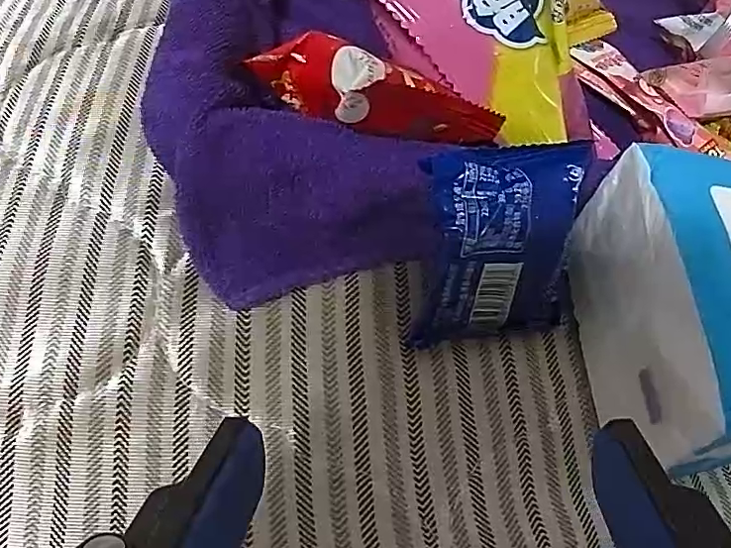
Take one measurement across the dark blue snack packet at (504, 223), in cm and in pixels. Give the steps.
Actual size ~ 5.6 cm
Endpoints: (494, 335), (512, 148)
Size in the image = sqrt((512 - 494)**2 + (335 - 148)**2) = 188 px
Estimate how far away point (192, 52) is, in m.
0.155
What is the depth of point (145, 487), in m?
0.133
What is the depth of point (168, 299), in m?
0.160
